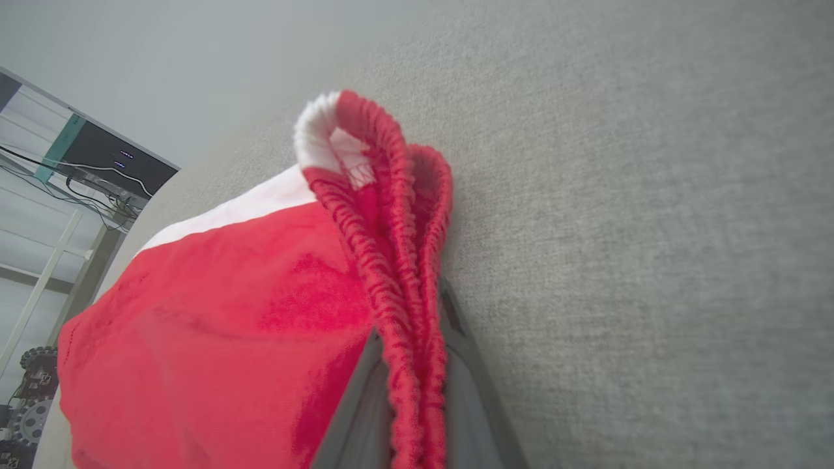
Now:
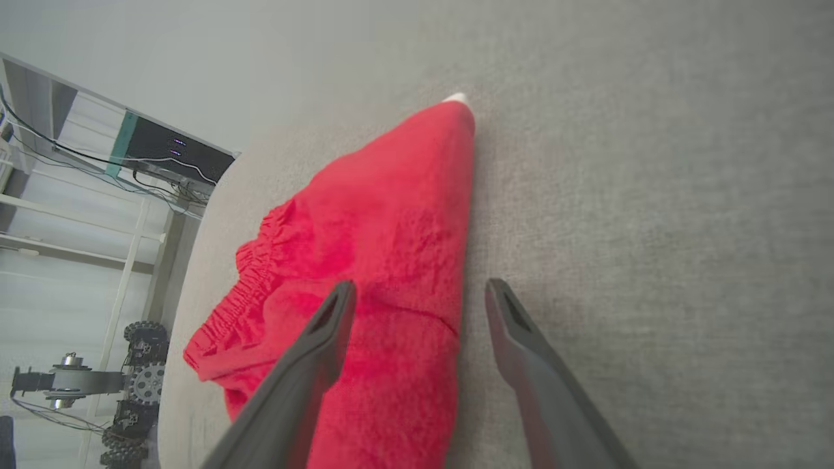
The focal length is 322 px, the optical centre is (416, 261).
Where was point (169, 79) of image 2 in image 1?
[124, 84]
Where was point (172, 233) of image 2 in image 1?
[101, 251]
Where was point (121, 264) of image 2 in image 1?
[34, 280]
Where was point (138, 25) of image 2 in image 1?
[99, 26]
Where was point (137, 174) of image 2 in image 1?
[71, 182]
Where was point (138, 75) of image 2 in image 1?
[90, 75]
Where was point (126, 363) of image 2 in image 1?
[16, 395]
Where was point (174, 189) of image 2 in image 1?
[112, 203]
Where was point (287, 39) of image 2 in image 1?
[257, 63]
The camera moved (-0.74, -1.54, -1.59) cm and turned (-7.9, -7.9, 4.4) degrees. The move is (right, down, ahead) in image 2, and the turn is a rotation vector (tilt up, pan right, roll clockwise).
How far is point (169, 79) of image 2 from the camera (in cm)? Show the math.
In image 1: (124, 84)
Lens distortion: too large to triangulate
Depth by eye ≈ 68.7 cm
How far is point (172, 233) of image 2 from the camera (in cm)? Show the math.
In image 1: (101, 251)
Lens distortion: too large to triangulate
Depth by eye ≈ 208.4 cm
